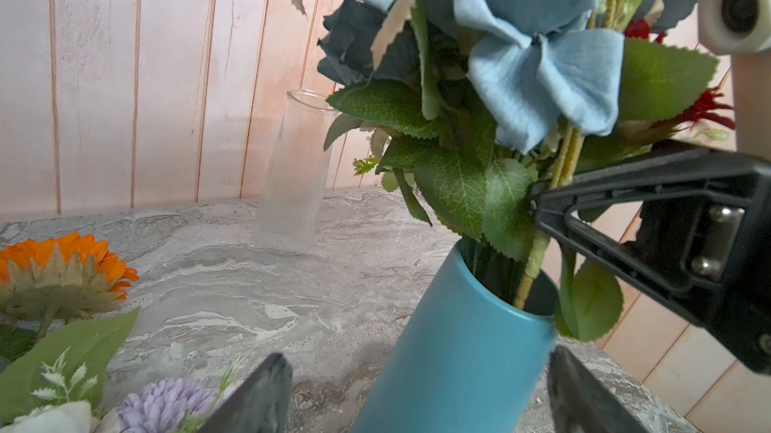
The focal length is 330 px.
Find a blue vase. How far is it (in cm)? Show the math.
Pixel: (451, 393)
Endpoints: (396, 344), (522, 412)
Apparent size = √((522 − 396)² + (412 − 344)²) = 143 px
Real size ≈ 7.8 cm
Depth = focal length × real size / apparent size = 330 × 7.8 / 143 = 18.0 cm
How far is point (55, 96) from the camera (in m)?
0.37
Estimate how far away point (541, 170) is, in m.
0.16
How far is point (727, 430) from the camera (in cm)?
51.0
